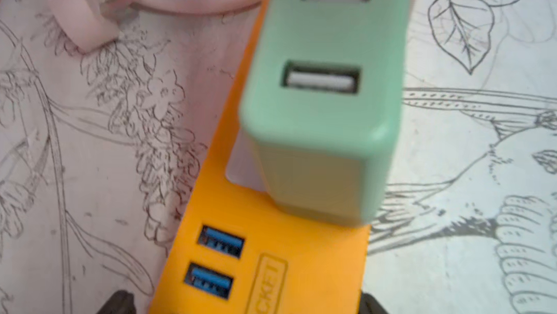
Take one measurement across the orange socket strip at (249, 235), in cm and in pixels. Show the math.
Real size ≈ 4.5 cm
Opposite edges: (185, 212), (362, 277)
Size in pixels = √((362 - 185)² + (277 - 212)²) = 189 px
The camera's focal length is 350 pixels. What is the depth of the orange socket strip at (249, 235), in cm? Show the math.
Depth = focal length × real size / size in pixels = 350 × 4.5 / 189 = 8.3 cm
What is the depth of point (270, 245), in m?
0.085
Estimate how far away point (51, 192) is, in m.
0.138
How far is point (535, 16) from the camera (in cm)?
14.5
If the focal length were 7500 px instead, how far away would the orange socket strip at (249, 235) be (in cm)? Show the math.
Depth = focal length × real size / size in pixels = 7500 × 4.5 / 189 = 178.6 cm
